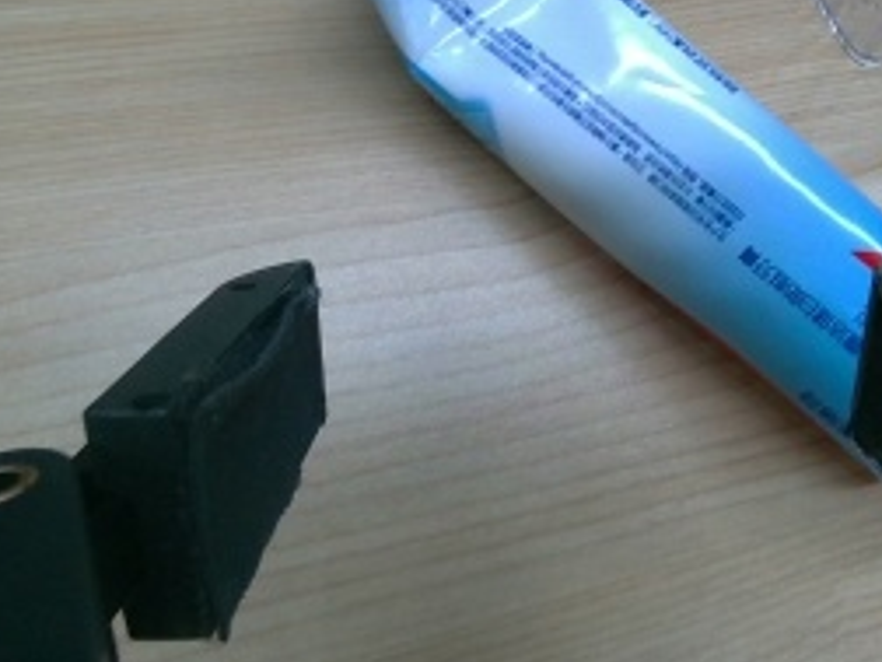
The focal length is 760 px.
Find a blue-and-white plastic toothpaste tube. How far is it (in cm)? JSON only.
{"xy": [540, 50], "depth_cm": 16.0}
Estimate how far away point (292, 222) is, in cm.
17.2
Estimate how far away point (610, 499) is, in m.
0.153
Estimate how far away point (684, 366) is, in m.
0.166
